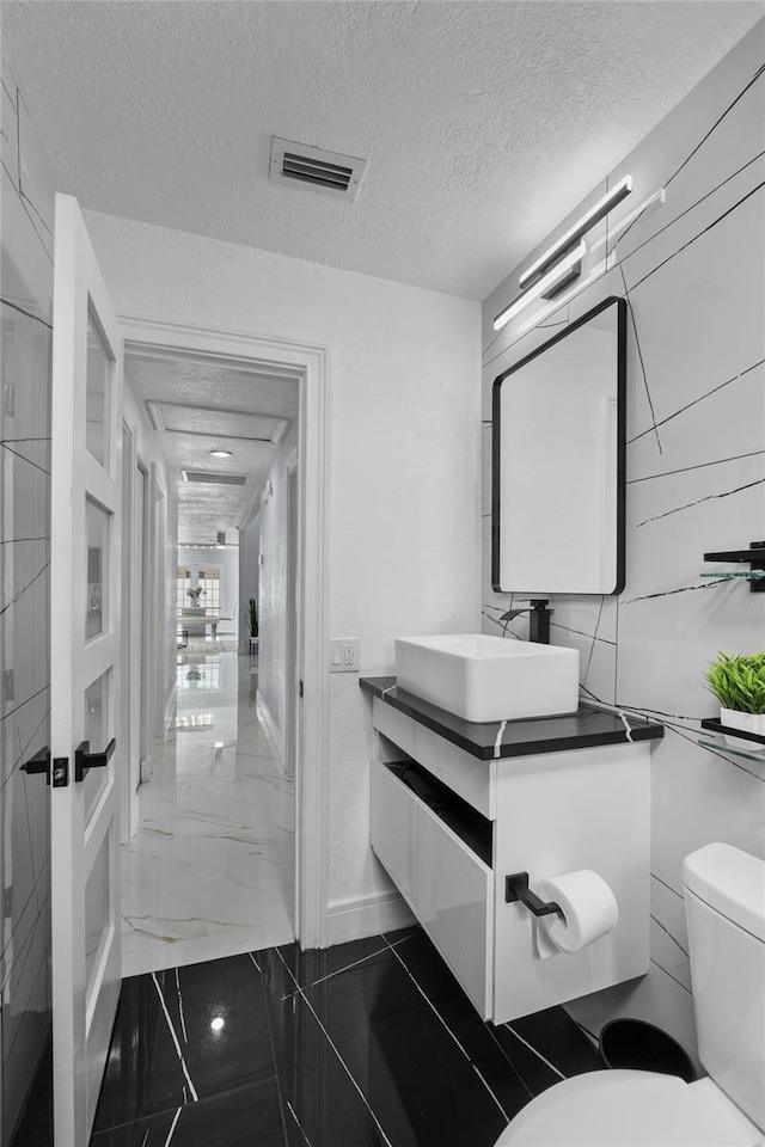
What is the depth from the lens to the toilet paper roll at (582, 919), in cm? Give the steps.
Opposite edges: (575, 871), (575, 953)
Actual size across the view ≈ 17.1 cm
Size in pixels = 953 - 871 = 82 px
Focal length ≈ 540 px
Depth = focal length · actual size / size in pixels = 540 · 17.1 / 82 = 112.6 cm
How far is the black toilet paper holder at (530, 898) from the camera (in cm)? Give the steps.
Opposite edges: (508, 876), (549, 915)
Actual size across the view ≈ 12.1 cm
Size in pixels = √((549 - 508)² + (915 - 876)²) = 57 px
Depth = focal length · actual size / size in pixels = 540 · 12.1 / 57 = 114.6 cm
